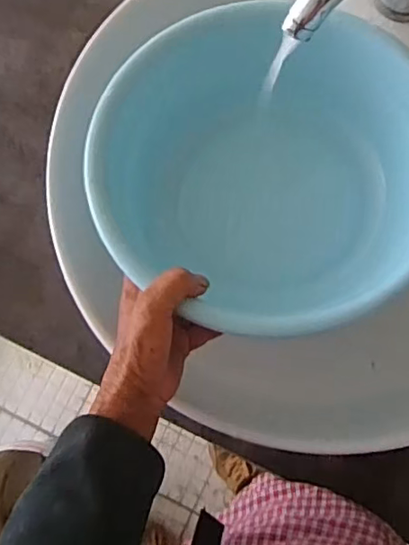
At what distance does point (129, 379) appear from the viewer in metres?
0.35

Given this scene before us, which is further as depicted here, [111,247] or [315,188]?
[315,188]

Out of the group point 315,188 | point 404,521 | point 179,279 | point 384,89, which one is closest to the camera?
point 179,279

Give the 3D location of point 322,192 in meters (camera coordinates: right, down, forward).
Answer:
(0.105, -0.071, 0.482)

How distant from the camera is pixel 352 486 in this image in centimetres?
55.1

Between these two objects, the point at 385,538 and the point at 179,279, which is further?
the point at 385,538

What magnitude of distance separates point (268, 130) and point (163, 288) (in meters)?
0.20

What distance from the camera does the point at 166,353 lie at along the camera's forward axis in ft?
1.22

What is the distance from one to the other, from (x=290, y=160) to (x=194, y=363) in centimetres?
21.9

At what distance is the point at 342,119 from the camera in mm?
462

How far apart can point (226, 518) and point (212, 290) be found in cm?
25.1

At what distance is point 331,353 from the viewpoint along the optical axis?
53.7 centimetres

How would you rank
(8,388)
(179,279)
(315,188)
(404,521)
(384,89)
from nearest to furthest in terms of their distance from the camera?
(179,279) → (384,89) → (315,188) → (404,521) → (8,388)

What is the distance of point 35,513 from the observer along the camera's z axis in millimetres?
328

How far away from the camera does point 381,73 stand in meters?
0.43

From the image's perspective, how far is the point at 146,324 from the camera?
0.36 m

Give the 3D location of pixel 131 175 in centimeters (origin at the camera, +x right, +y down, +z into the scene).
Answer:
(-6.0, -8.0, 45.2)

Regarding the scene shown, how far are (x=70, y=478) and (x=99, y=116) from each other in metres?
0.26

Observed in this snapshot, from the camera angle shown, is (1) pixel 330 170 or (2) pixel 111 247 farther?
(1) pixel 330 170

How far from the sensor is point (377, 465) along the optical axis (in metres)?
0.56

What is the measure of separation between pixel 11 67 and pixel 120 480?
0.51 metres

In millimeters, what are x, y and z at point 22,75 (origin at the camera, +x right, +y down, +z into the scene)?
(-217, -235, 652)

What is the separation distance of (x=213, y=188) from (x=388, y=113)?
0.533 feet
